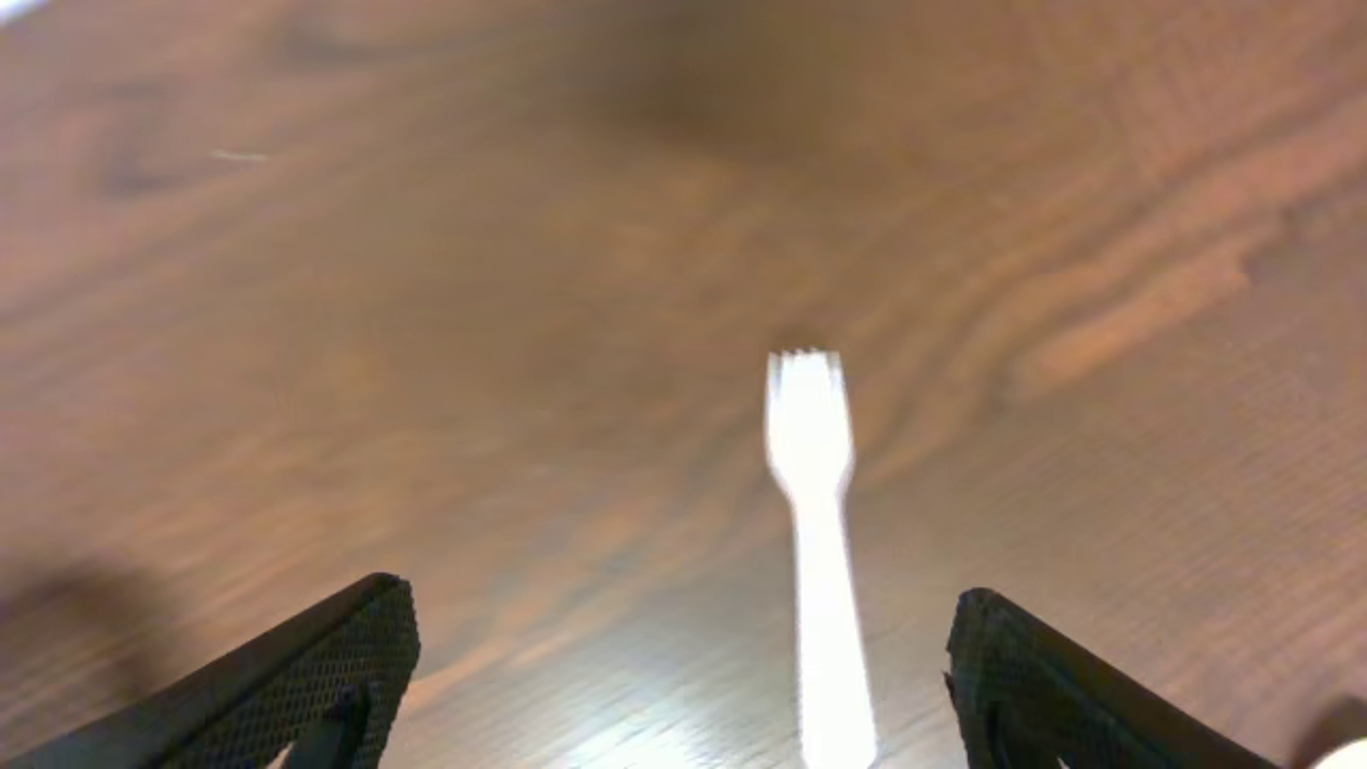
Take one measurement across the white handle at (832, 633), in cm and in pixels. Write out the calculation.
Real span ≈ 2.2 cm
Edge pixels: (799, 636), (858, 632)
Apparent span = √((858 - 799)² + (636 - 632)²) = 59 px
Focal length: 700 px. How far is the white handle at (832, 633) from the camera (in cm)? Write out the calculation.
Depth = focal length × real span / apparent span = 700 × 2.2 / 59 = 26.1 cm
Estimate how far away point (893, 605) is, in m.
0.258
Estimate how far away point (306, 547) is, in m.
0.273
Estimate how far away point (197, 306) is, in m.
0.278
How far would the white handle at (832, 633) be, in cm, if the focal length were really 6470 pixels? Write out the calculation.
Depth = focal length × real span / apparent span = 6470 × 2.2 / 59 = 241.3 cm
